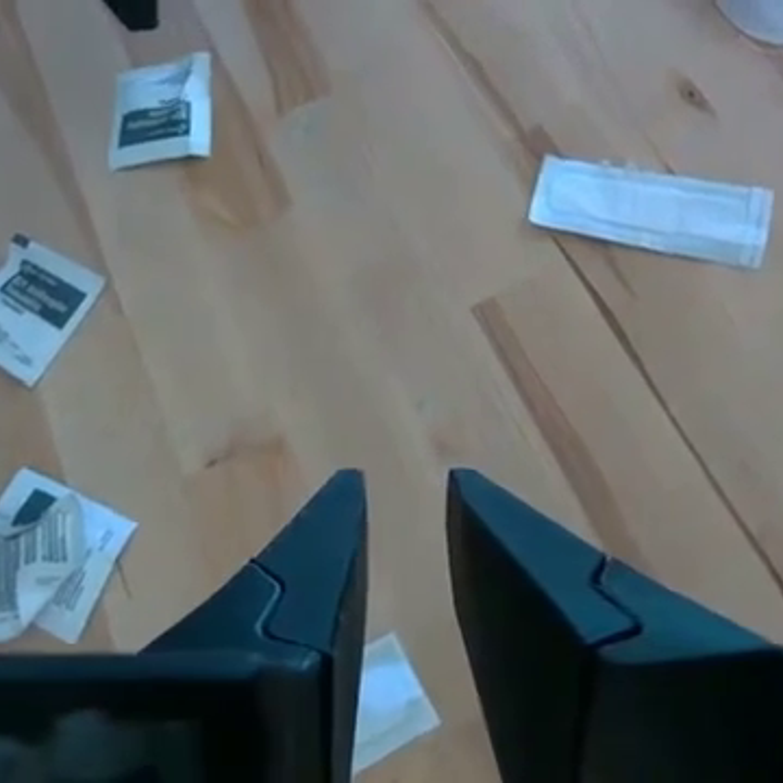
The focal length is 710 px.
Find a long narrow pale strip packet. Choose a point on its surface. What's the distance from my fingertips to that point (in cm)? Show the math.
Where the fingertips would meet: pixel (421, 506), depth ≈ 10.9 cm
Long narrow pale strip packet: pixel (677, 216), depth ≈ 28.2 cm
Forward = object depth − fingertip depth = 28.2 − 10.9 = 17.3 cm
Right of the fingertips ≈ 11.9 cm
Down from the fingertips ≈ -8.6 cm
Total distance = √(forward² + right² + down²) = √(17.3² + 11.9² + (-8.6)²) = 22.7 cm
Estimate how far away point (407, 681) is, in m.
0.24
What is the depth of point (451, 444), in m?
0.27
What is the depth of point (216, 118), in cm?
33.3
